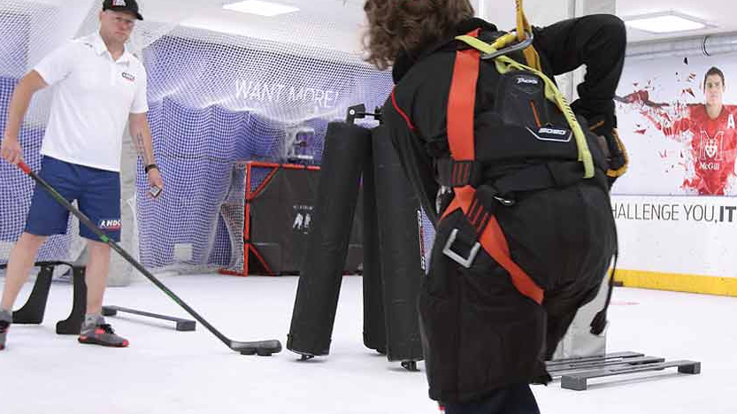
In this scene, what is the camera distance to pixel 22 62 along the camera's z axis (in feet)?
38.0

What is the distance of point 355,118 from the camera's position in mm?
4937

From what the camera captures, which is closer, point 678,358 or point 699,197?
point 678,358

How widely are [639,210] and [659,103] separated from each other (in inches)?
49.7

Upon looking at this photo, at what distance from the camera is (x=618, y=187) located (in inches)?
500

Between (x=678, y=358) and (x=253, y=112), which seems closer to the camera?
(x=678, y=358)

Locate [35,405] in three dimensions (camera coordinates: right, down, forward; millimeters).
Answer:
(-1164, 705, 3864)

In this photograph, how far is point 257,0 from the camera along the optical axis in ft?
37.0

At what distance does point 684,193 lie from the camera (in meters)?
12.0

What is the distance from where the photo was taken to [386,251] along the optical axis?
16.3 feet

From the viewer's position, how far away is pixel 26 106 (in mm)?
5285

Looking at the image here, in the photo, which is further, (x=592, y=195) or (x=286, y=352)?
(x=286, y=352)

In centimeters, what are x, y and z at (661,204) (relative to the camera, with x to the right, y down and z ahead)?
(338, -3, 1215)

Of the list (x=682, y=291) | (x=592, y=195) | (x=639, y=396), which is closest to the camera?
(x=592, y=195)

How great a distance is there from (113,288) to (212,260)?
2841 millimetres

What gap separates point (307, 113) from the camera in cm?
1309

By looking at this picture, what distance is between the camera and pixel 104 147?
5.55 meters

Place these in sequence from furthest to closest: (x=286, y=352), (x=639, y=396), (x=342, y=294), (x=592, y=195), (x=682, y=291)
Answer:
1. (x=682, y=291)
2. (x=342, y=294)
3. (x=286, y=352)
4. (x=639, y=396)
5. (x=592, y=195)

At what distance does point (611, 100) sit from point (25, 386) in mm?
2953

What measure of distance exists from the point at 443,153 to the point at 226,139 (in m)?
11.0

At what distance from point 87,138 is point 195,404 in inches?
78.2

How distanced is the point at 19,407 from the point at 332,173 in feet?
6.06

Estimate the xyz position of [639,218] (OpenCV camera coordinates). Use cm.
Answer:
(318, 13, 1236)
